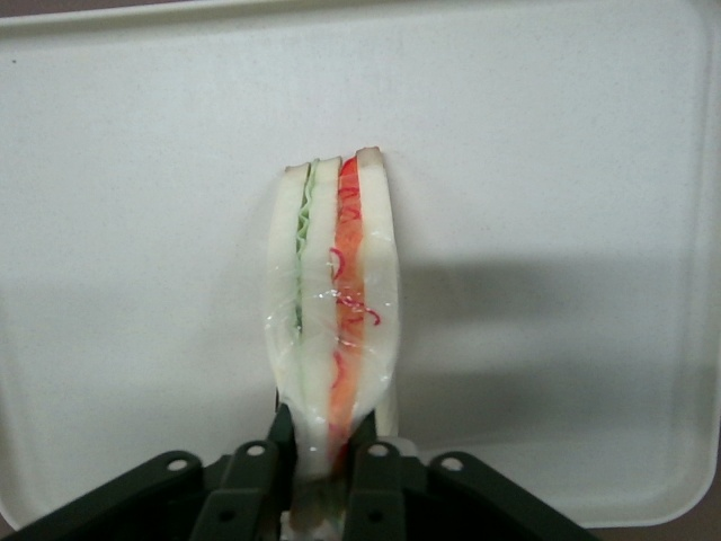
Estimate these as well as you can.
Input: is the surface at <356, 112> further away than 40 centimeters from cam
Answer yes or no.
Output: no
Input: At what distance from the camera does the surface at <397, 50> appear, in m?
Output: ~0.195 meters
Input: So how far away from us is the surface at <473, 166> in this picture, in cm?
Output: ~20.4 centimeters
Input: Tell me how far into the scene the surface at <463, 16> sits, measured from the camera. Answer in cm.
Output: ~19.2 centimeters
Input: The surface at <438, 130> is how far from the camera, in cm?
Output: ~20.1 centimeters
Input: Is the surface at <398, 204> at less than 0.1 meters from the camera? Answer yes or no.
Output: no
